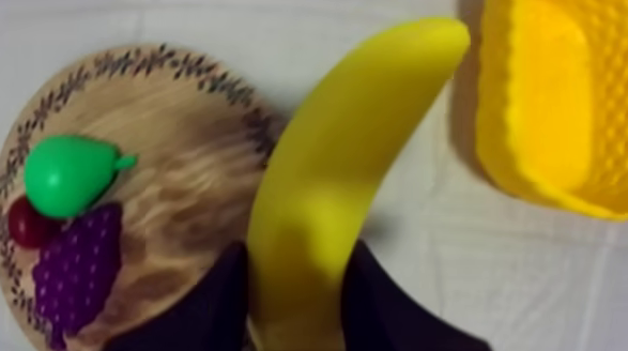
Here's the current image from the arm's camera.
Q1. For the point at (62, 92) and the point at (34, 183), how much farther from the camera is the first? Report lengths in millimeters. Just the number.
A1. 53

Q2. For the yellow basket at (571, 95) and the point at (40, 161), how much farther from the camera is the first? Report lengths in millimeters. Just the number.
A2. 74

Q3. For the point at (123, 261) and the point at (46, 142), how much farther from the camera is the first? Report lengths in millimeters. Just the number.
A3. 43

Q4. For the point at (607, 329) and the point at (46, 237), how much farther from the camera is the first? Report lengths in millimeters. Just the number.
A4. 43

